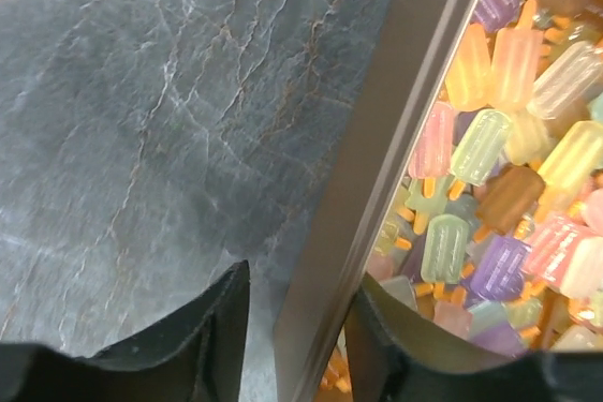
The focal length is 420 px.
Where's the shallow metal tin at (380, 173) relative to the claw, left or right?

Right.

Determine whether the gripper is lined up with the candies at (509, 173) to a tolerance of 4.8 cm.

No.

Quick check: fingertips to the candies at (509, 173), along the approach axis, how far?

3.5 cm.

